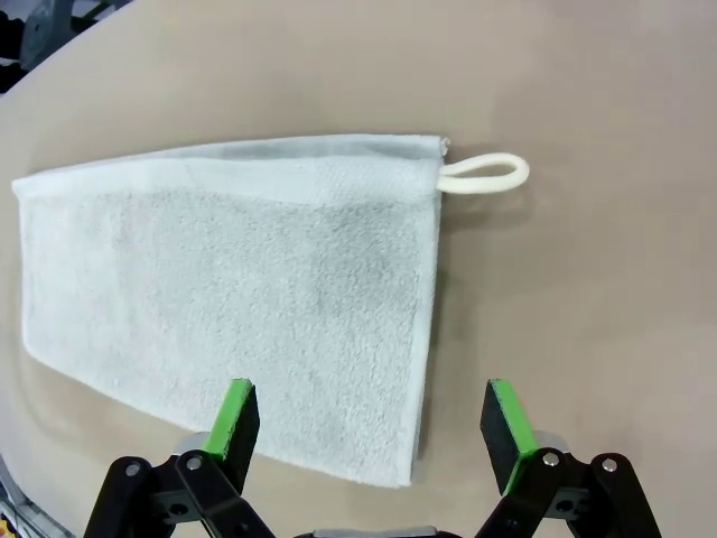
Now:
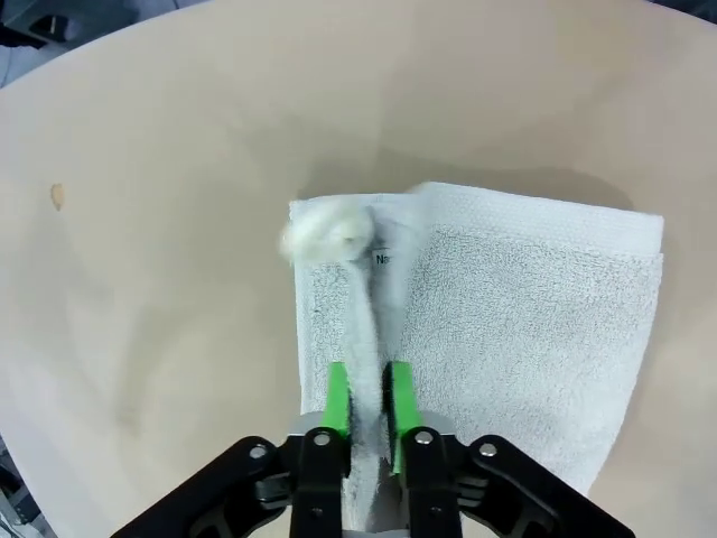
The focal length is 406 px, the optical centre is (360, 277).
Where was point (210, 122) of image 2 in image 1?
[26, 143]
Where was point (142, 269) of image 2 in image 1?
[9, 234]
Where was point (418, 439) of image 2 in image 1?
on the gripper
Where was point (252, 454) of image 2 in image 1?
on the gripper
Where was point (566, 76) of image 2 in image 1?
[146, 58]
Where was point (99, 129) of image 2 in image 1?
out of view
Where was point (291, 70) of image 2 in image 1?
[48, 106]
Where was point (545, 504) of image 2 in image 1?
on the gripper
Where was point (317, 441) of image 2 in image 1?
on the gripper
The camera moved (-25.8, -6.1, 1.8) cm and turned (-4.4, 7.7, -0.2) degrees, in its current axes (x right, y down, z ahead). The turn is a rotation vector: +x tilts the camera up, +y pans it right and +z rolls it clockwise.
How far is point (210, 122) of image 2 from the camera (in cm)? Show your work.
Match in image 1: (26, 143)
Lens distortion: too large to triangulate
Depth by eye ≈ 19.3 cm
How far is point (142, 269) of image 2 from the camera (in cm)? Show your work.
Match in image 1: (9, 234)
Lens distortion: too large to triangulate
Depth by eye ≈ 22.6 cm
